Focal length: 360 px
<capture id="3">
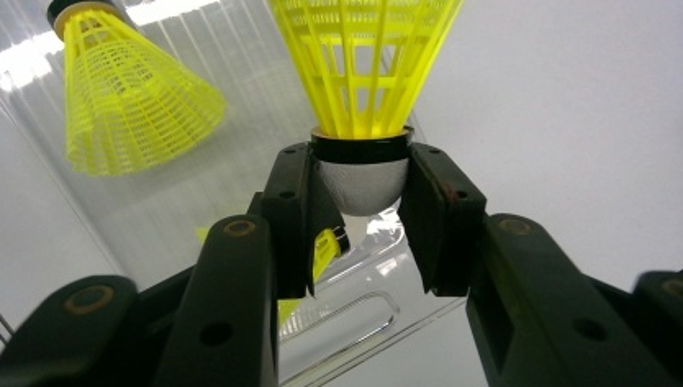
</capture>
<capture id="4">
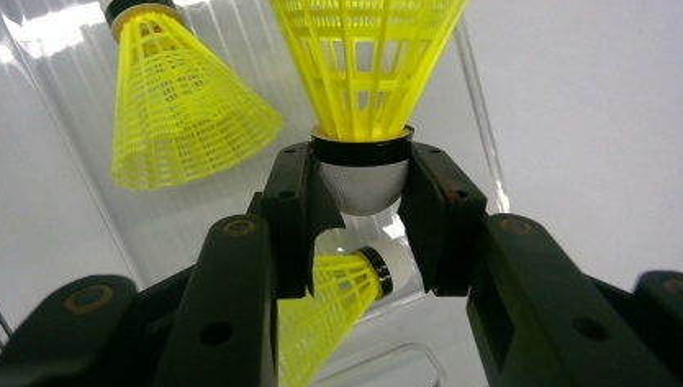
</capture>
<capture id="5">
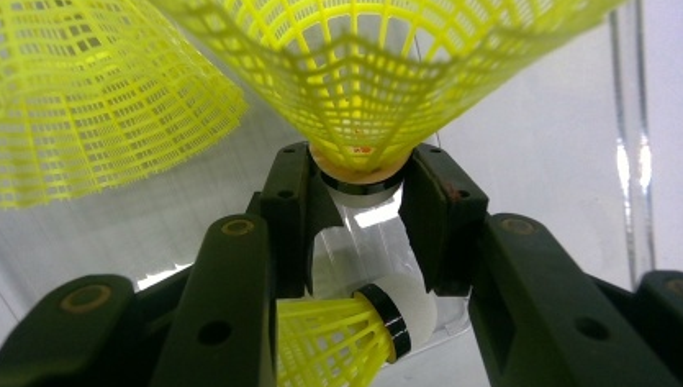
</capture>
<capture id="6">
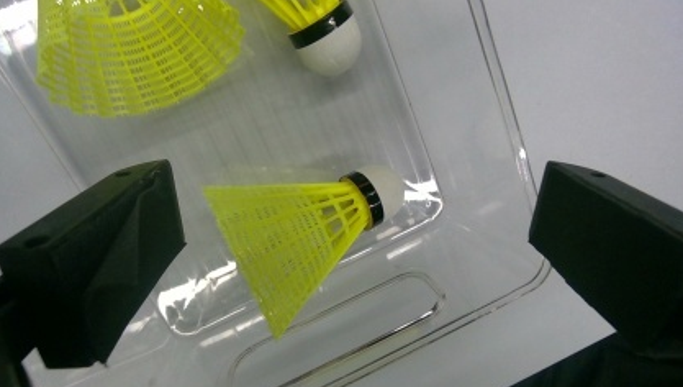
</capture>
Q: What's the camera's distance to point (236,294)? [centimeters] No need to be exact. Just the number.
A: 18
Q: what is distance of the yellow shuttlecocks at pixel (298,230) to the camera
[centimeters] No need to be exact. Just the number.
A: 14
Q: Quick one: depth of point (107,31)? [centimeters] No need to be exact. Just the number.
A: 13
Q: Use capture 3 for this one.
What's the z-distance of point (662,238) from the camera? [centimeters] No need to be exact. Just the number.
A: 26
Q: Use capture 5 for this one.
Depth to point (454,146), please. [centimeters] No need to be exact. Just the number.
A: 13
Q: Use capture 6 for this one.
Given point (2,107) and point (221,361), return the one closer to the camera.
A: point (2,107)
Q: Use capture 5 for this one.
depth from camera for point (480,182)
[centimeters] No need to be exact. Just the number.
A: 14
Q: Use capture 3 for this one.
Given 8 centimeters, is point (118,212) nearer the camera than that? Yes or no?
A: No.
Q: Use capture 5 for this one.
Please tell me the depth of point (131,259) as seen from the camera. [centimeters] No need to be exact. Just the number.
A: 12
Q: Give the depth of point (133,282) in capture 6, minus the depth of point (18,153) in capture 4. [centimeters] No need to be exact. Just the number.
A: -9
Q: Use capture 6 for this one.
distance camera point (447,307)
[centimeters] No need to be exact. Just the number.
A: 20
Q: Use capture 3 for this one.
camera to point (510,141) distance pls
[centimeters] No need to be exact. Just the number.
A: 22
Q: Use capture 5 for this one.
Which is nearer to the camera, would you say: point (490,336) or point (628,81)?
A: point (490,336)
